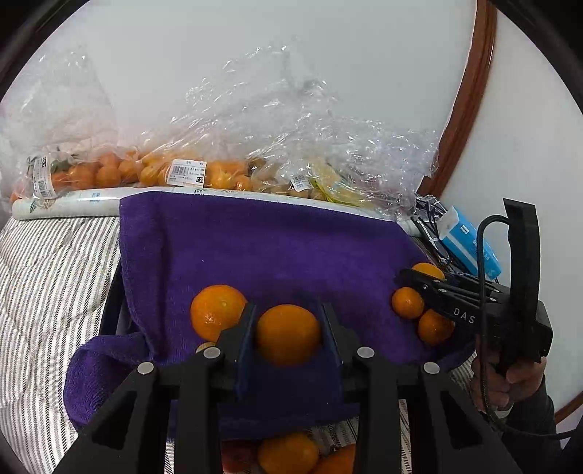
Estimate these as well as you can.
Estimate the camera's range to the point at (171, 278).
16.7 cm
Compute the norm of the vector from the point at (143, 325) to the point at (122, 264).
4.6 cm
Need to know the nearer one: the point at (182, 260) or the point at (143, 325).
The point at (143, 325)
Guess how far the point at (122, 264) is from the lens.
12.6 cm
